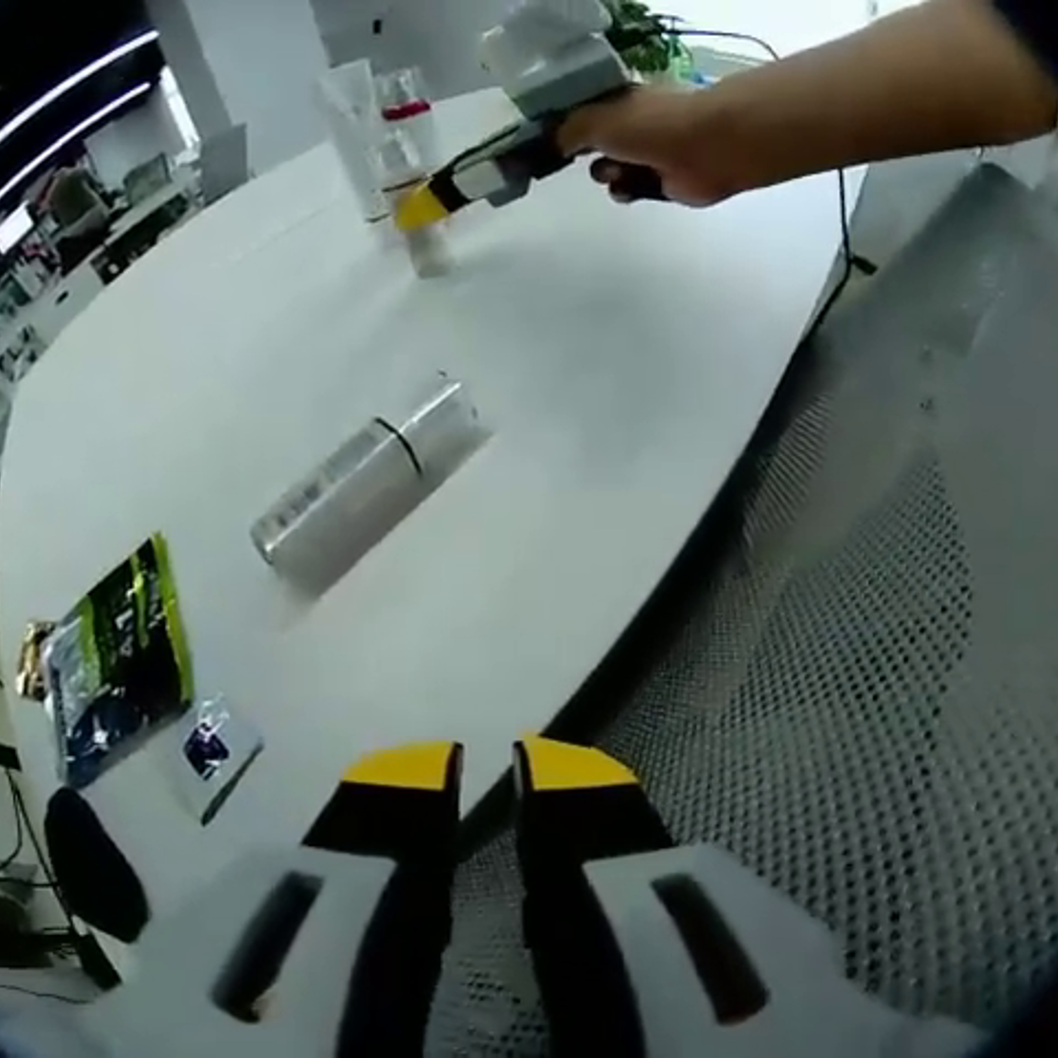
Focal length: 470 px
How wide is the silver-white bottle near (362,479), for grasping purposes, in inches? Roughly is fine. Around 2 inches, I'd say.
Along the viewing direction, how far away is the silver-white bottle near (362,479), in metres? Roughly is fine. The camera is 0.20 metres from the silver-white bottle near (362,479).
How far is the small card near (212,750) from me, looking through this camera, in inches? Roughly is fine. Estimated at 7 inches.
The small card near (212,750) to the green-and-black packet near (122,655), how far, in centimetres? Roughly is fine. roughly 9 centimetres
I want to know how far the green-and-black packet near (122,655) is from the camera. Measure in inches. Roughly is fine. Looks like 8 inches.
